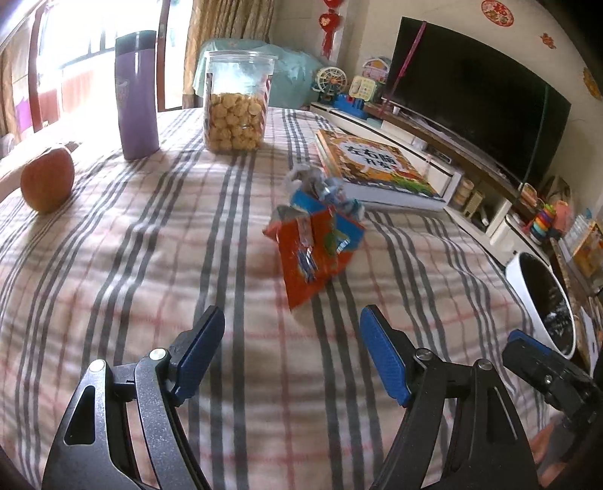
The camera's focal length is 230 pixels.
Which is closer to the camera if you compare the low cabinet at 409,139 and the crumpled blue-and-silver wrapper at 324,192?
the crumpled blue-and-silver wrapper

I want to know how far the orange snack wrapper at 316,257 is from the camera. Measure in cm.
15.9 centimetres

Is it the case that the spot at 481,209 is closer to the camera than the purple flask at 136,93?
no

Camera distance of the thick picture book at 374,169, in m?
0.278 metres

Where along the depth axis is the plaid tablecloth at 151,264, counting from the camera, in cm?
15.3 centimetres

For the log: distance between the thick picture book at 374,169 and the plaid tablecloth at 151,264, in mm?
272 millimetres

